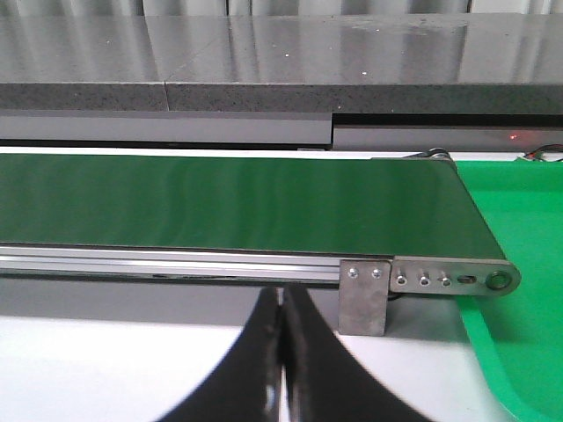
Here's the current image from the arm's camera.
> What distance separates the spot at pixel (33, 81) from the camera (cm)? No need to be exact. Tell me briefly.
The depth of the spot at pixel (33, 81) is 58 centimeters.
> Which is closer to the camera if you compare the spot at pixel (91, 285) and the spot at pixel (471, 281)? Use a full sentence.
From the camera's viewpoint, the closer of the spot at pixel (91, 285) and the spot at pixel (471, 281) is the spot at pixel (471, 281).
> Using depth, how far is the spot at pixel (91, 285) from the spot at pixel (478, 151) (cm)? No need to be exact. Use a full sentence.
The spot at pixel (91, 285) and the spot at pixel (478, 151) are 50 centimeters apart.
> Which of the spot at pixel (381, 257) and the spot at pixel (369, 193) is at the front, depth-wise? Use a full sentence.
In the comparison between the spot at pixel (381, 257) and the spot at pixel (369, 193), the closer to the camera is the spot at pixel (381, 257).
